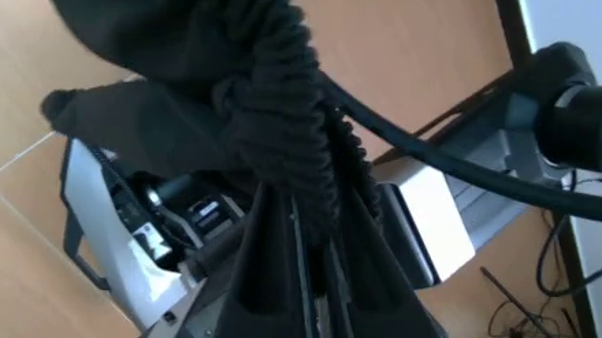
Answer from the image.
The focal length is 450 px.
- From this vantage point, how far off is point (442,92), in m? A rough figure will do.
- 1.58 m
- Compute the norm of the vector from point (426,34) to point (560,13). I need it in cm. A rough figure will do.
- 41 cm
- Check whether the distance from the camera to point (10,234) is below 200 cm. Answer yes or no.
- yes
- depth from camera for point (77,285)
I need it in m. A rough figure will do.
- 1.11 m
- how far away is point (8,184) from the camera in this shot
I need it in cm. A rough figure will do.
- 102 cm
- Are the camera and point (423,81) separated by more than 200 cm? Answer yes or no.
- no
